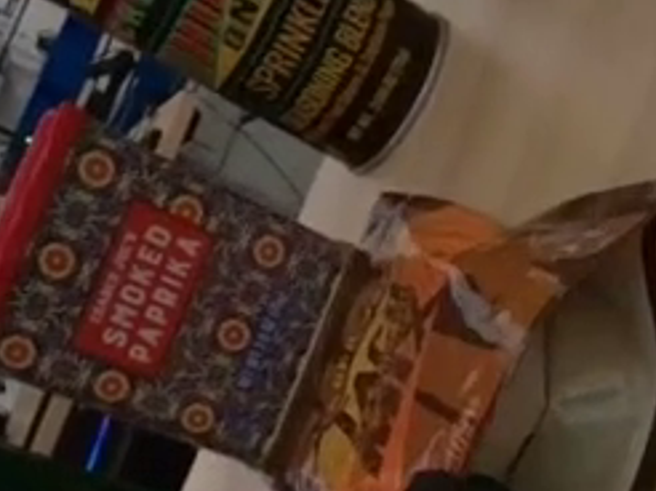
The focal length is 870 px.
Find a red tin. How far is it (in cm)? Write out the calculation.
Location: (164, 305)
Edge pixels: (101, 407), (210, 178)
Size in the image = √((210 − 101)² + (407 − 178)²) = 254 px
Actual size ≈ 6.0 cm
Distance from the camera = focal length × actual size ÷ size in the image = 870 × 6.0 ÷ 254 = 20.6 cm
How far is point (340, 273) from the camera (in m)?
0.221
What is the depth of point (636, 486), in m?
0.115
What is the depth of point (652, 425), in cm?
11.4
